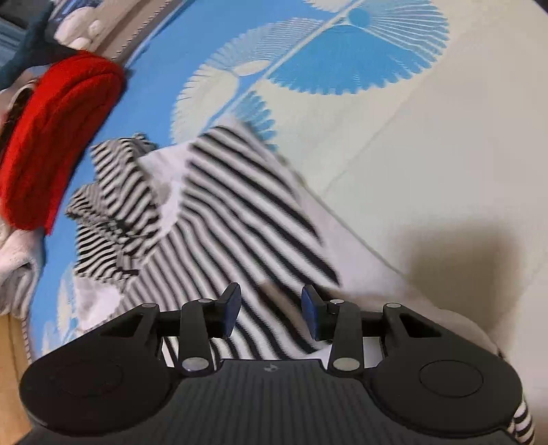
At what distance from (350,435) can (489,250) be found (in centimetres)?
17.5

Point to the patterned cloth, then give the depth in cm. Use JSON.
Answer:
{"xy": [428, 154], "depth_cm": 17.0}

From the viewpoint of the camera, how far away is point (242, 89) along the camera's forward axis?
0.955ft

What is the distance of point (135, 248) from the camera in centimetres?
30.3

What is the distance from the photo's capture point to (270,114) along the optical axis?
0.844ft

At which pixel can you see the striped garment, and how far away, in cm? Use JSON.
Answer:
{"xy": [233, 212], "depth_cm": 23.2}

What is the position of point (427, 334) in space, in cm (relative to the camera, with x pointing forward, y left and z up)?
(7.0, -5.3, -3.5)

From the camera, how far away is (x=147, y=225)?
11.90 inches

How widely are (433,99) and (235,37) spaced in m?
0.335

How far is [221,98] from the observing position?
1.007ft

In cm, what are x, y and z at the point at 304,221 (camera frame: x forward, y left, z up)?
(20.3, -2.6, 0.7)

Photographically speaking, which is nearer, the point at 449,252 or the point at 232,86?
the point at 449,252

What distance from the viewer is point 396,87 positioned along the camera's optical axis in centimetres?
19.3

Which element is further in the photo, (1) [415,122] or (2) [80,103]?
(2) [80,103]

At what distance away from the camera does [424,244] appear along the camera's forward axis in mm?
161

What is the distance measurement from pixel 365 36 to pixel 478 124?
0.167m

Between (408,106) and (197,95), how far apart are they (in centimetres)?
29.4

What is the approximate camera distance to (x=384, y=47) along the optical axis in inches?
8.08

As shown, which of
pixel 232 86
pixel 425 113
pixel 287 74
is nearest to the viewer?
pixel 425 113
